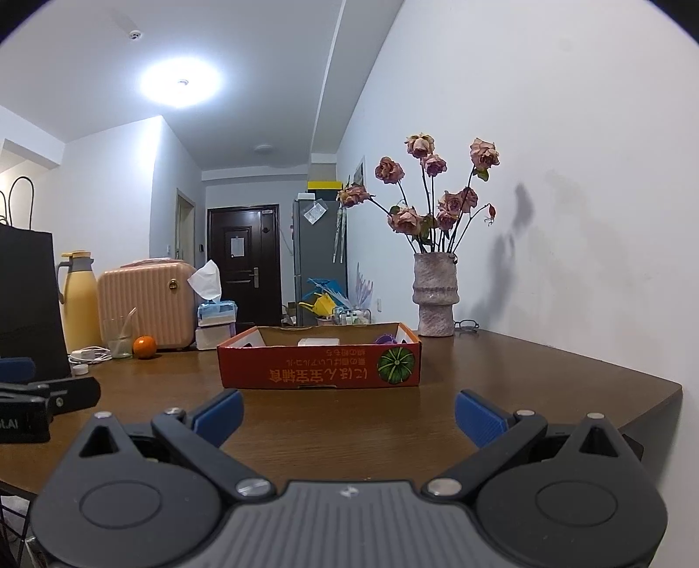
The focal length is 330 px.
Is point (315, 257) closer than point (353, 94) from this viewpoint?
No

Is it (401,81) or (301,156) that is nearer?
(401,81)

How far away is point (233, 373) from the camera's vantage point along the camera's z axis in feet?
1.633

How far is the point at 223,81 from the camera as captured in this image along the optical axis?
216.3 cm

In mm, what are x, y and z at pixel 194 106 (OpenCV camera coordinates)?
(-1561, -2092, 2473)

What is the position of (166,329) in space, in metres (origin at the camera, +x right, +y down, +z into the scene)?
(-0.489, 0.036, 0.766)

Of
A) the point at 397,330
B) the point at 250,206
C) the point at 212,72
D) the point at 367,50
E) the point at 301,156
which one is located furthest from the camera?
the point at 250,206

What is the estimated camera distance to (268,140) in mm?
3615

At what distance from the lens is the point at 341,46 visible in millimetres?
1710

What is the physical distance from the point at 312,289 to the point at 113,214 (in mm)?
2249

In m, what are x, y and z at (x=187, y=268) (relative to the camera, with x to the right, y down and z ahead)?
(-0.439, -0.129, 0.792)

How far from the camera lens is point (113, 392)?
0.449 m

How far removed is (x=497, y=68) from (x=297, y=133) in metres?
3.324

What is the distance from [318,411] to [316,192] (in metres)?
3.372

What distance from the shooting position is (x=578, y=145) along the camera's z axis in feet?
1.688

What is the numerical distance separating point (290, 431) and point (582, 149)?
777mm

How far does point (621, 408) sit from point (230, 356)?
59.0cm

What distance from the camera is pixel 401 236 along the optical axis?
176.0 centimetres

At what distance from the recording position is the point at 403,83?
146.2cm

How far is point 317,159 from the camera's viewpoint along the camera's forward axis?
3896mm

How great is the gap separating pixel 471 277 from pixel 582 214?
0.538 metres

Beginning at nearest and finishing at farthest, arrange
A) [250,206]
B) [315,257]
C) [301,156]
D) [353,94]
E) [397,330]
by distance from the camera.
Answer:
[397,330], [353,94], [315,257], [301,156], [250,206]

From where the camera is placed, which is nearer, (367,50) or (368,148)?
(367,50)
